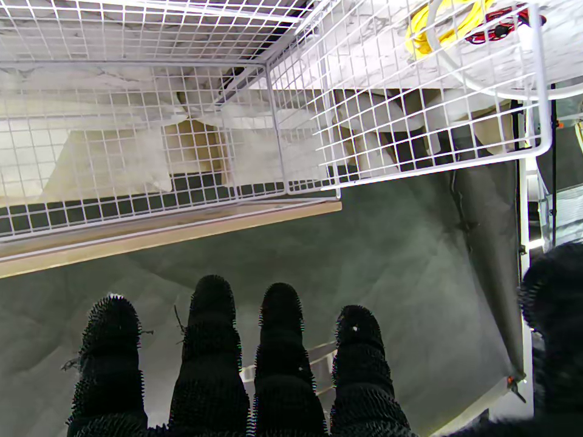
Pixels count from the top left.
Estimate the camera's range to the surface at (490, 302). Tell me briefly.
Estimated at 134.3 centimeters.

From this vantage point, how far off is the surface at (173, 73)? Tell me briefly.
Around 40.1 centimeters.

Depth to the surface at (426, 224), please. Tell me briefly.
Somewhere near 116.7 centimeters.

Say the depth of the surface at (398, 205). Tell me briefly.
108.9 centimeters, roughly.

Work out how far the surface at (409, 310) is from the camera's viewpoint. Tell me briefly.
Depth: 107.2 centimeters.

